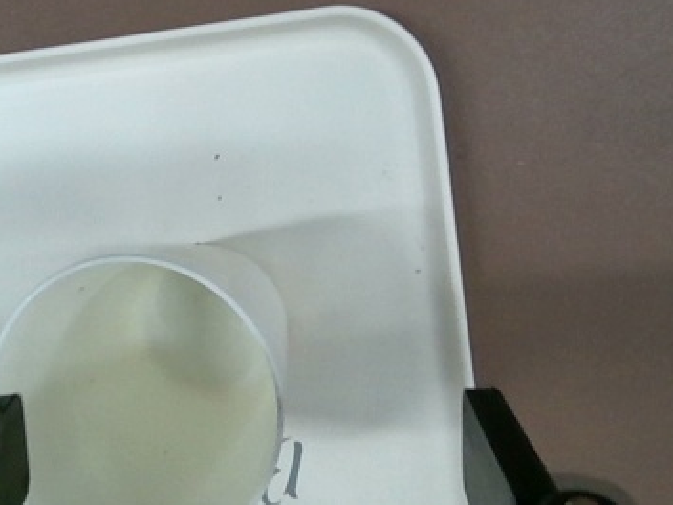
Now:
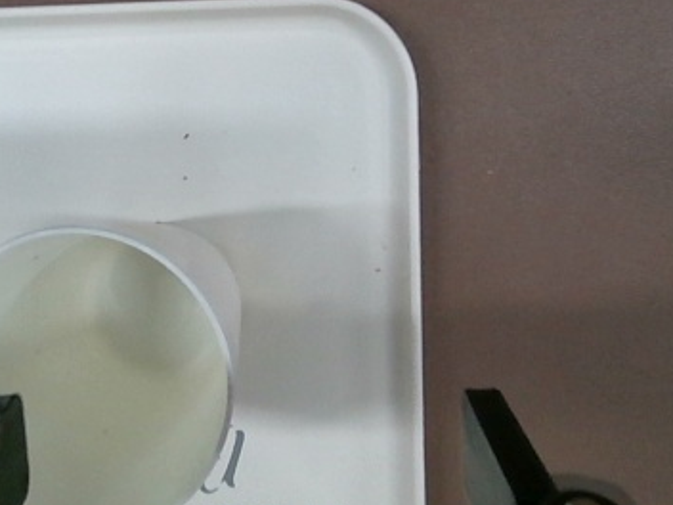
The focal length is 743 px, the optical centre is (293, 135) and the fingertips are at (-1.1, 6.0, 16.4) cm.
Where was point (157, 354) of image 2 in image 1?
[209, 374]
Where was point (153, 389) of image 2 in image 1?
[208, 407]
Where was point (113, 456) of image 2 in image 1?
[174, 476]
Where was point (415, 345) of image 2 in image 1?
[463, 342]
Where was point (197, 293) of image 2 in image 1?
[239, 309]
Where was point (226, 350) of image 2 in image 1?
[273, 362]
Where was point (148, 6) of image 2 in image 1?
[167, 34]
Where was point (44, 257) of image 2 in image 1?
[90, 288]
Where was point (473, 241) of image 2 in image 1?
[510, 234]
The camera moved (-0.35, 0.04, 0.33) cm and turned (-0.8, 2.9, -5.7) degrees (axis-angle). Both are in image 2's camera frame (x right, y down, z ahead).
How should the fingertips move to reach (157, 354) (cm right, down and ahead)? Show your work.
In image 1: (209, 374)
Lens distortion: small
Without the rotation = (209, 374) rotated by (0.8, -2.9, 5.7) degrees = (148, 353)
Parallax in x = 148 - 157 = -9 px, too small to triangulate
Depth by eye ≈ 25.9 cm
Right of the camera = (x - centre x) · depth / focal length = (157 - 293) · 25.9 / 743 = -4.7 cm
Down from the camera = (y - centre y) · depth / focal length = (354 - 135) · 25.9 / 743 = 7.6 cm
Offset = (right, down, depth) - fingertips = (-4.7, 7.6, 25.9) - (-1.1, 6.0, 16.4) = (-3.6, 1.6, 9.5) cm
Between the fingers? no
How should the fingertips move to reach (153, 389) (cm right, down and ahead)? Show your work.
In image 1: (208, 407)
Lens distortion: small
Without the rotation = (208, 407) rotated by (0.8, -2.9, 5.7) degrees = (144, 386)
Parallax in x = 144 - 153 = -9 px, too small to triangulate
Depth by eye ≈ 25.6 cm
Right of the camera = (x - centre x) · depth / focal length = (153 - 293) · 25.6 / 743 = -4.8 cm
Down from the camera = (y - centre y) · depth / focal length = (389 - 135) · 25.6 / 743 = 8.8 cm
Offset = (right, down, depth) - fingertips = (-4.8, 8.8, 25.6) - (-1.1, 6.0, 16.4) = (-3.7, 2.8, 9.2) cm
Between the fingers? no
